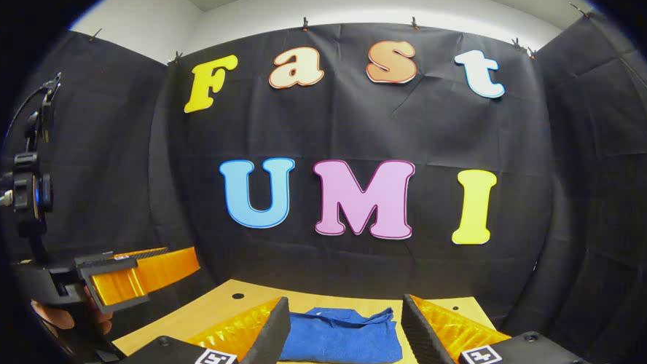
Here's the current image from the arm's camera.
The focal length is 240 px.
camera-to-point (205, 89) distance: 974 mm
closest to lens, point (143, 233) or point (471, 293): point (471, 293)
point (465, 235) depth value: 728 mm
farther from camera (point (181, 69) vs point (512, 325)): point (181, 69)
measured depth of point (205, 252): 1031 mm
